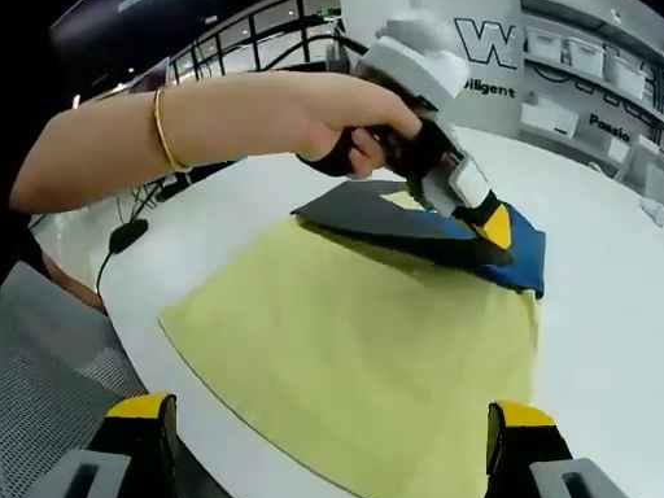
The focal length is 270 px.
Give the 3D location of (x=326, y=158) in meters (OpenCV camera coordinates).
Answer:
(-0.003, -0.059, 0.171)

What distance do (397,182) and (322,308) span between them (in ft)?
1.011

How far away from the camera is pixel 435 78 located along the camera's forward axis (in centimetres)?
13.8

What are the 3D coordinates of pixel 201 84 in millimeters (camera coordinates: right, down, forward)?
(-72, -96, 123)

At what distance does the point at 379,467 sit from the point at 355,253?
0.232 meters

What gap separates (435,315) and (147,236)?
50.9cm

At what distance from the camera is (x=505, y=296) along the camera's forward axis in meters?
0.244

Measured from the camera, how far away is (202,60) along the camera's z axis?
4064mm

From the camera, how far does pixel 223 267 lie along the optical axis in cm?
32.9

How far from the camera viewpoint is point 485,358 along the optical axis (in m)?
0.192

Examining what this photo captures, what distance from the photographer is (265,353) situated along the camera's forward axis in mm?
223

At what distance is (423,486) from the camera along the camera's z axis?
0.120 meters

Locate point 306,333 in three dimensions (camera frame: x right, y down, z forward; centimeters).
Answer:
(-2.3, 7.6, 23.6)

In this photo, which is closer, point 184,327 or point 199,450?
point 199,450

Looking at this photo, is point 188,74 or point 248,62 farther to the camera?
point 188,74

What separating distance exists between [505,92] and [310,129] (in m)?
2.691

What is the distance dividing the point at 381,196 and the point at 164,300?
0.353 meters

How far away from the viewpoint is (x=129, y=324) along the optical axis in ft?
0.863

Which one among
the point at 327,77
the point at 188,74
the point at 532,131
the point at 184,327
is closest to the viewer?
the point at 327,77

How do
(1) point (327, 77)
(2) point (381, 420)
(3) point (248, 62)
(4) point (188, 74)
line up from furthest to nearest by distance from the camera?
(4) point (188, 74) > (3) point (248, 62) > (2) point (381, 420) > (1) point (327, 77)

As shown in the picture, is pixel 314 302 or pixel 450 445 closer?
pixel 450 445

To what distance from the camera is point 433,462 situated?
0.133 meters

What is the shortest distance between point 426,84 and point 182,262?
0.367 m
